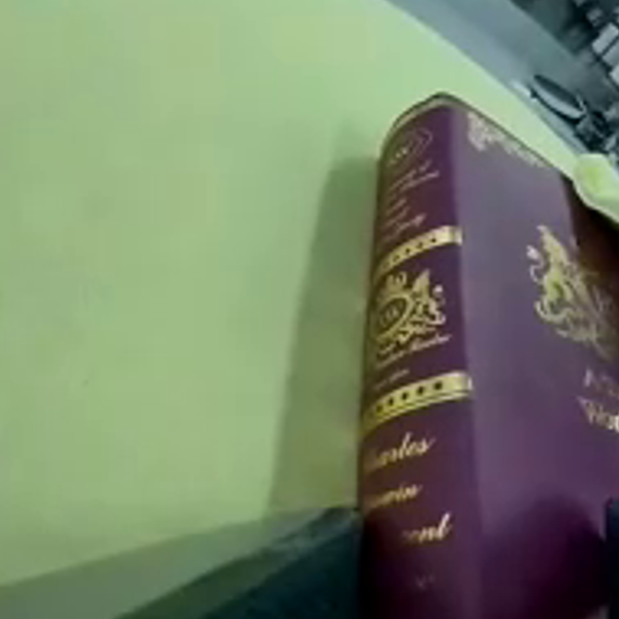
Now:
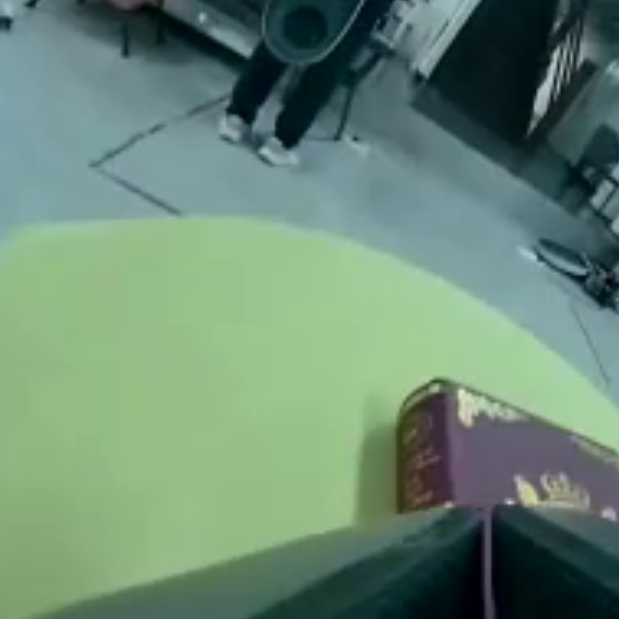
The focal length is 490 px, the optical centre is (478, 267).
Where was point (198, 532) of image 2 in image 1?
[66, 241]
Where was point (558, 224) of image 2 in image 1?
[556, 62]
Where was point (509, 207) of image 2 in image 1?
[506, 37]
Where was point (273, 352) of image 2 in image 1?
[220, 48]
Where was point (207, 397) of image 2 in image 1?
[117, 79]
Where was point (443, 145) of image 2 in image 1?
out of view
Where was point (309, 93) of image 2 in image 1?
out of view
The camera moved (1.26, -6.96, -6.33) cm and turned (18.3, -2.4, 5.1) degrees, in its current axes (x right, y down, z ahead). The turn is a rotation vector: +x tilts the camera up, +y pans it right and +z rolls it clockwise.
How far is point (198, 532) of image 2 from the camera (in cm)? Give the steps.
In image 1: (66, 241)
Lens distortion: too large to triangulate
Estimated depth ≈ 16.6 cm
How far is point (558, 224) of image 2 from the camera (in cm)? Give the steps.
In image 1: (556, 62)
Lens distortion: too large to triangulate
Estimated depth ≈ 401.3 cm
